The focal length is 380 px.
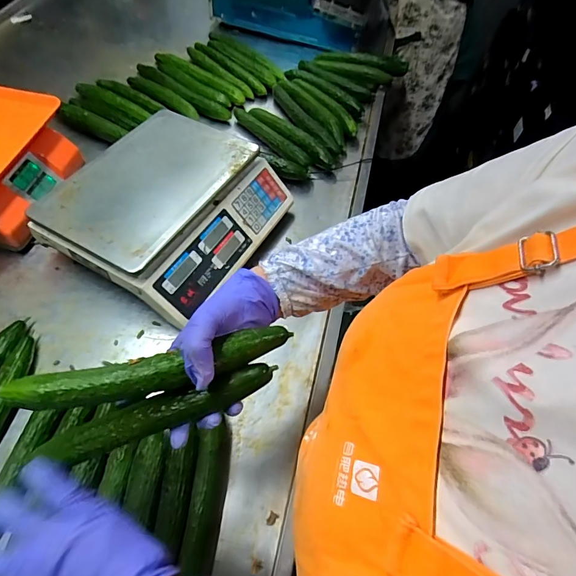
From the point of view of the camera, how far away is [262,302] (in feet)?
1.231

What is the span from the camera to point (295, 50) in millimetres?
1047

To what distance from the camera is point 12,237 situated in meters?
0.638

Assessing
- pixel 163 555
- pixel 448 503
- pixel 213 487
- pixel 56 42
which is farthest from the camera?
pixel 56 42

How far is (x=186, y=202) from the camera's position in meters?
0.589

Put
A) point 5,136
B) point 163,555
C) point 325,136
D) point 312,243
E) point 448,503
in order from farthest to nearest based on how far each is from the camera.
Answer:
point 325,136
point 5,136
point 312,243
point 163,555
point 448,503

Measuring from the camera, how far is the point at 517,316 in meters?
0.209

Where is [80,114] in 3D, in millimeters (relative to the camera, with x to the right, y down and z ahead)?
(-450, -376, 823)

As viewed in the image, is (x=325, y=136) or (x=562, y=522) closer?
(x=562, y=522)

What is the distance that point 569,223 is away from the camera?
0.702ft

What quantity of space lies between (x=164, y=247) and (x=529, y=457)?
509 millimetres

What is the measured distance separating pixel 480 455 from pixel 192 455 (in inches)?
15.09

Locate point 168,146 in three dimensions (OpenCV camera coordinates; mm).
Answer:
(-205, -243, 650)

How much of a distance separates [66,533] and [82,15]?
4.862 feet

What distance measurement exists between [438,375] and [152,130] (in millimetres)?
658

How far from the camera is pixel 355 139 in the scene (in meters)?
0.860

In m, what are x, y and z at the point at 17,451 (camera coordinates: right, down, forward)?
(-0.335, 0.202, 0.468)

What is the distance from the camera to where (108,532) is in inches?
12.20

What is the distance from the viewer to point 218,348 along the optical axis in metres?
0.342

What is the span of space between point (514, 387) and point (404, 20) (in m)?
1.141

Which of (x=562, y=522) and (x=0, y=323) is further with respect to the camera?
(x=0, y=323)

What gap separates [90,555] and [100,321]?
38.9cm

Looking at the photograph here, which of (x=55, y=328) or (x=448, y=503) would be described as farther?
(x=55, y=328)
